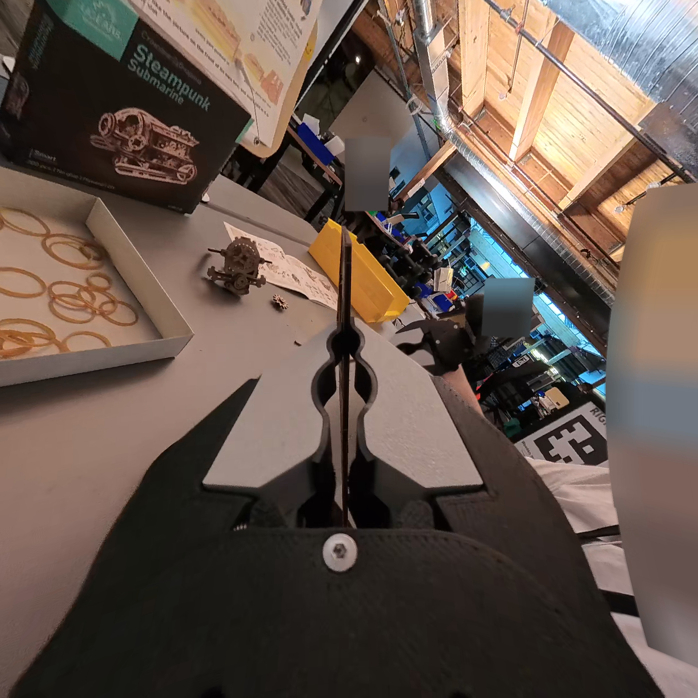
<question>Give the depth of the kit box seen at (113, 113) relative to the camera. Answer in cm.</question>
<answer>about 28.7 cm</answer>
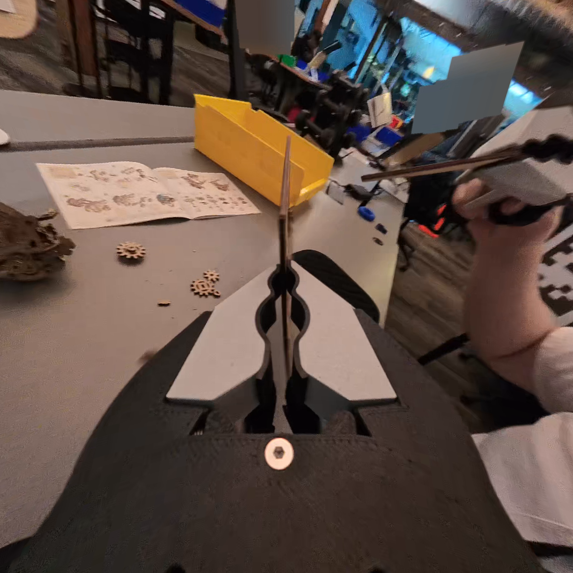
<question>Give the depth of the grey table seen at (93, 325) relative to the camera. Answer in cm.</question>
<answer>about 22.7 cm</answer>
